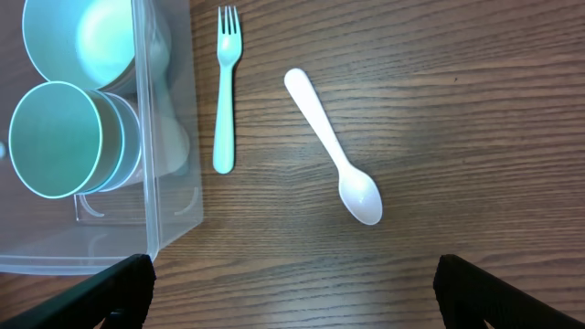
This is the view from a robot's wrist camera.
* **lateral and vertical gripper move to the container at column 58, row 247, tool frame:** left 8 in / down 4 in
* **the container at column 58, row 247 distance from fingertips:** 11 in
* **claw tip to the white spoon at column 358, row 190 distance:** 7 in
